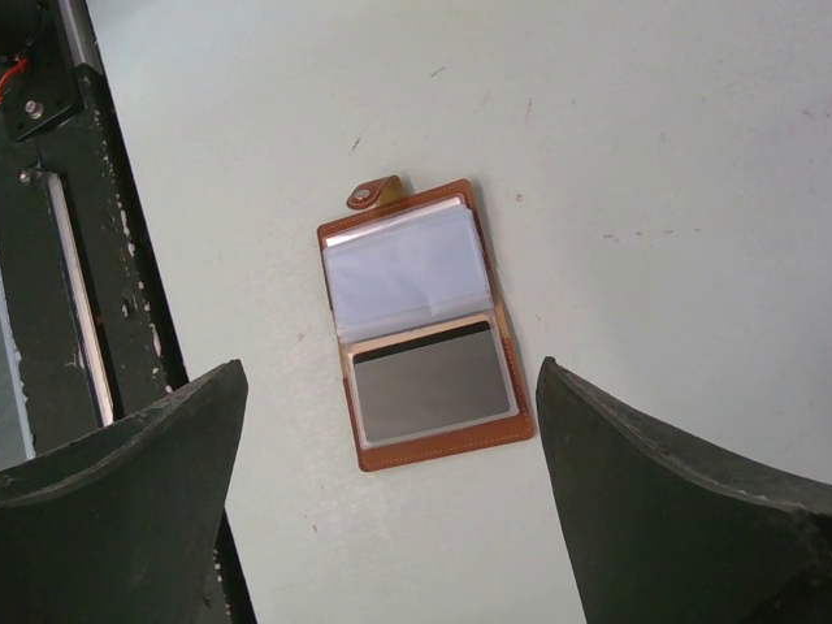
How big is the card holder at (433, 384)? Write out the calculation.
True size: about 17.1 cm
Edges: (390, 177), (448, 453)
Size in pixels = sqrt((448 - 390)^2 + (453 - 177)^2) = 282 px
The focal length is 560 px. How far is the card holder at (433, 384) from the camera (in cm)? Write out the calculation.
Depth = focal length * true size / size in pixels = 560 * 17.1 / 282 = 34.0 cm
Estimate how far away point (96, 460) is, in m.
0.083
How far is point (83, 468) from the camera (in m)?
0.080
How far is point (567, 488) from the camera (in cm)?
12.3
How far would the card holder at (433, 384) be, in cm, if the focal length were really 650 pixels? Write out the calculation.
Depth = focal length * true size / size in pixels = 650 * 17.1 / 282 = 39.4 cm
